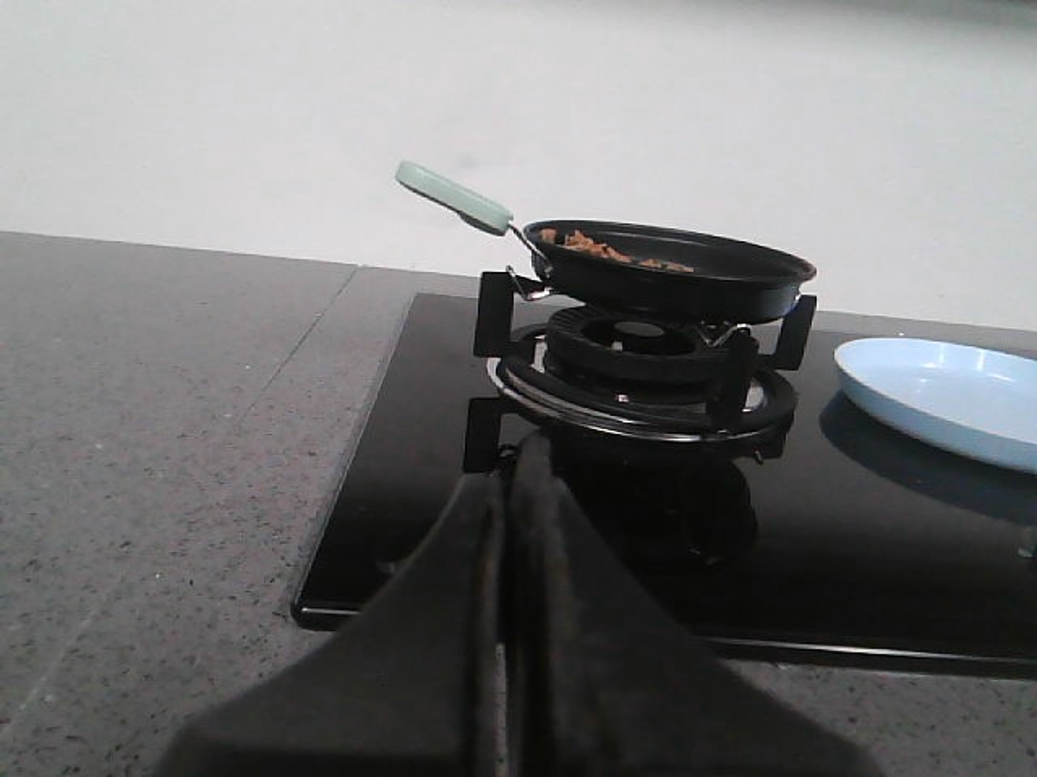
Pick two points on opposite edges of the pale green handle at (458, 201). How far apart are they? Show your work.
Real size: about 6.5 cm
Opposite edges: (396, 170), (510, 227)
Size in pixels = sqrt((510 - 396)^2 + (227 - 170)^2) = 127 px
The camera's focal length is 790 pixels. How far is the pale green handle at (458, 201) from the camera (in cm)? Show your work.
Depth = focal length * real size / size in pixels = 790 * 6.5 / 127 = 40.4 cm
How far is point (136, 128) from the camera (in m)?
0.686
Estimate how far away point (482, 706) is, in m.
0.066
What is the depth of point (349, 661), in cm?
6.8
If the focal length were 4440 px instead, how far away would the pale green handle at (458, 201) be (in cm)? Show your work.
Depth = focal length * real size / size in pixels = 4440 * 6.5 / 127 = 227.2 cm
